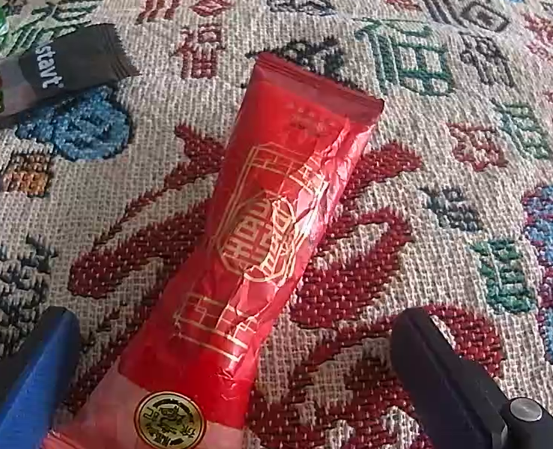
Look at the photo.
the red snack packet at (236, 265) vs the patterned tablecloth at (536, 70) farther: The patterned tablecloth.
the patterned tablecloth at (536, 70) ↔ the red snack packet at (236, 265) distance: 182 millimetres.
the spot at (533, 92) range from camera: 186 millimetres.
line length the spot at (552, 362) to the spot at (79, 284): 142 millimetres.
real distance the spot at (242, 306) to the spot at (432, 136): 105 millimetres.
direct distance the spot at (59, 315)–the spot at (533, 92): 209 millimetres.
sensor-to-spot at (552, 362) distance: 118 millimetres.
